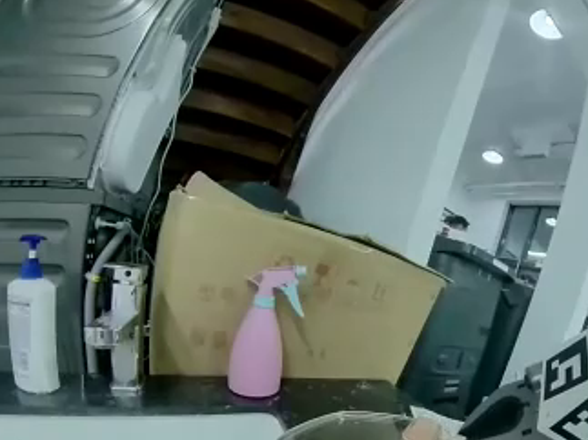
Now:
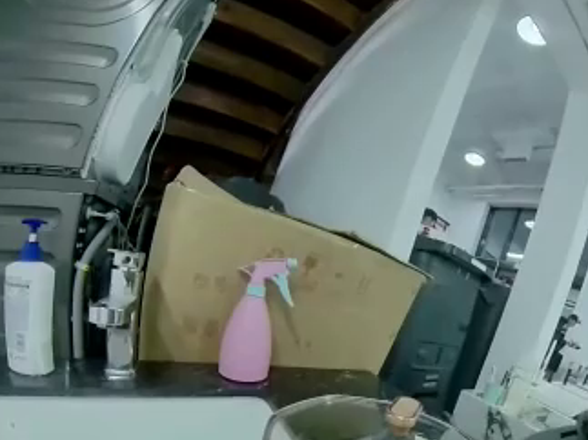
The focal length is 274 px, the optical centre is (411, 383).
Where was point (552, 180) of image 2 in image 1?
[574, 176]
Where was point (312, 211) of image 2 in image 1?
[328, 215]
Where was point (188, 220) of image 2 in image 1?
[191, 230]
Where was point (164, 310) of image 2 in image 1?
[171, 322]
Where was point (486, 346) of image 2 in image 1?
[509, 348]
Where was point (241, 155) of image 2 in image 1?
[256, 159]
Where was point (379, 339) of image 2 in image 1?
[397, 346]
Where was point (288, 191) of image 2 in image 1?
[305, 195]
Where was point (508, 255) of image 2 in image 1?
[530, 253]
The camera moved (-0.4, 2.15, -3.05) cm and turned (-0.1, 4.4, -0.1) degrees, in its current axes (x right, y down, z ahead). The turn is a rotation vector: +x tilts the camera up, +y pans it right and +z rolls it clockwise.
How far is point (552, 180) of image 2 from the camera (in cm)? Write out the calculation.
Same point in image 1: (574, 176)
Lens distortion: too large to triangulate
Estimated depth ≈ 122.5 cm
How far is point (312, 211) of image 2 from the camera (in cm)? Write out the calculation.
Same point in image 1: (328, 215)
Lens distortion: too large to triangulate
Estimated depth ≈ 122.8 cm
